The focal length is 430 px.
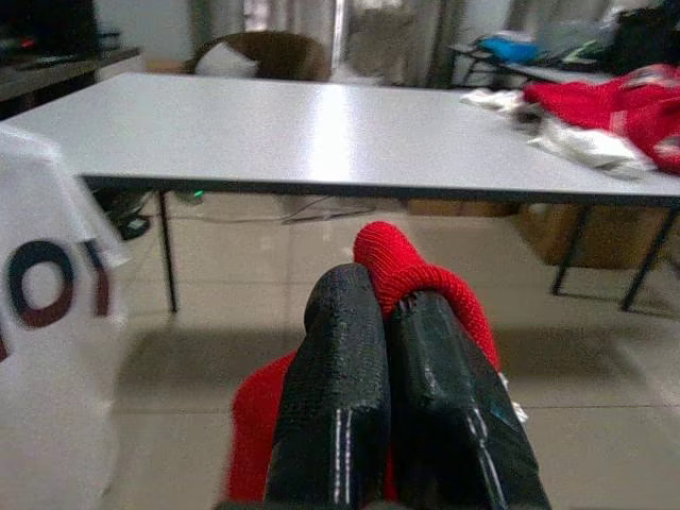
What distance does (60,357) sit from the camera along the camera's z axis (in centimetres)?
47.0

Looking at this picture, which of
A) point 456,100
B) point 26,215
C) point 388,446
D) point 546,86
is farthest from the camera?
point 456,100

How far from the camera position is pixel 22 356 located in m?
0.438

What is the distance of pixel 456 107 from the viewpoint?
0.921 meters

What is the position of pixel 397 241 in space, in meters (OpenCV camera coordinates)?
(0.011, -0.003, 0.093)

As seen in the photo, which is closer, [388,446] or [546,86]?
[388,446]

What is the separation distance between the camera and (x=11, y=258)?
1.301 ft

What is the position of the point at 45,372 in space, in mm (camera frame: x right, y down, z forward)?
(-323, 126, 465)

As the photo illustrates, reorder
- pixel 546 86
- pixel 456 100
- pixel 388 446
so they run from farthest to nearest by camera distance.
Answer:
pixel 456 100
pixel 546 86
pixel 388 446

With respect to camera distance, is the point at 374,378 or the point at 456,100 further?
the point at 456,100

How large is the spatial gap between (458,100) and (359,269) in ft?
3.362

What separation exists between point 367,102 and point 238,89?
276mm

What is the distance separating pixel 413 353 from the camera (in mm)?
64

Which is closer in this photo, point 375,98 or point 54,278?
point 54,278

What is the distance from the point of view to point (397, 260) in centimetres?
8.2

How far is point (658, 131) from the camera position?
633mm

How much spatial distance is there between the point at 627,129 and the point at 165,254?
110.6cm

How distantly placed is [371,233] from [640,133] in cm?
71.4

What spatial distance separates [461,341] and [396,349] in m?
0.010

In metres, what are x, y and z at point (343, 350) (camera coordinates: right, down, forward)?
(0.000, 0.014, 0.063)

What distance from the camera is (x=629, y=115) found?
0.680m

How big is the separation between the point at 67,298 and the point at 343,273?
1.504 feet

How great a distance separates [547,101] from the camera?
0.739m
